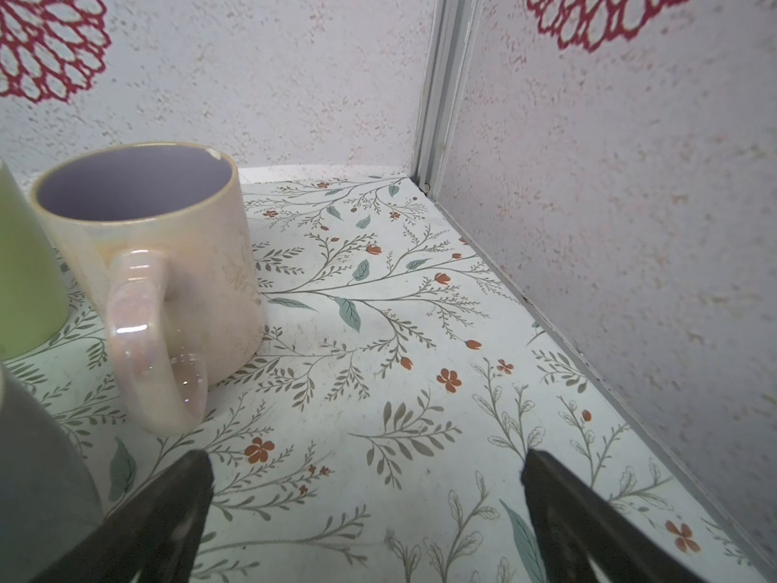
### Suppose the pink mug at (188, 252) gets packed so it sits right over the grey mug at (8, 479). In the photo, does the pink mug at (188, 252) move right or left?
left

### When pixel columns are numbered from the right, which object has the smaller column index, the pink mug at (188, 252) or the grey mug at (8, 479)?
the pink mug

